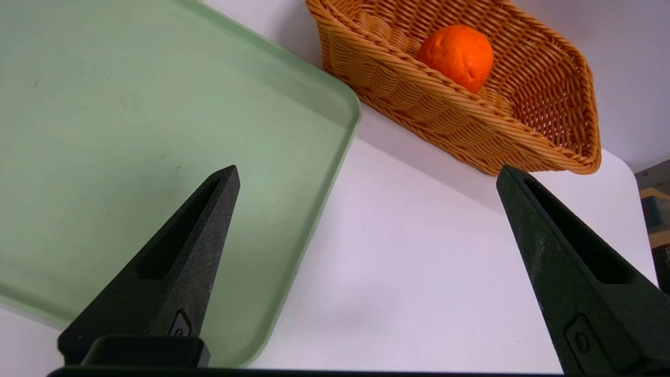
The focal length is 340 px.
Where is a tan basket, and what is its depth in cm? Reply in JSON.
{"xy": [522, 124], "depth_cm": 27.4}
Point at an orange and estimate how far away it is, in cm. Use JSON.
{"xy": [454, 51], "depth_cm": 30.6}
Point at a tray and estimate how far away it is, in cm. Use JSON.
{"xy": [152, 96], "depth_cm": 26.4}
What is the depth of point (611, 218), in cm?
41.1
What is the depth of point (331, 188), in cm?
27.8
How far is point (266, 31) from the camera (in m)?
0.341
